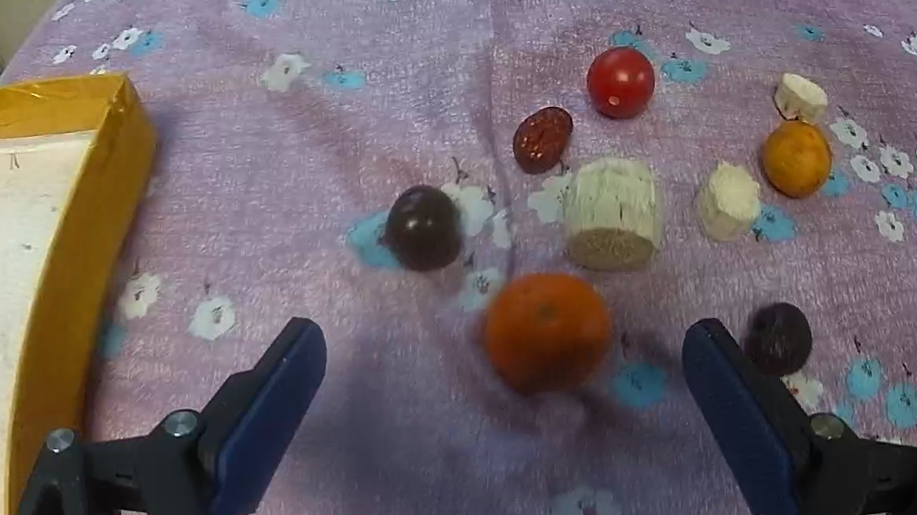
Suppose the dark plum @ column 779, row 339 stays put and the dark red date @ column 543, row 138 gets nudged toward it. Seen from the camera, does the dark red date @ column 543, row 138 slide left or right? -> right
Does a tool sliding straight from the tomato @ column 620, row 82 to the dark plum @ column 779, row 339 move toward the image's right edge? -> yes
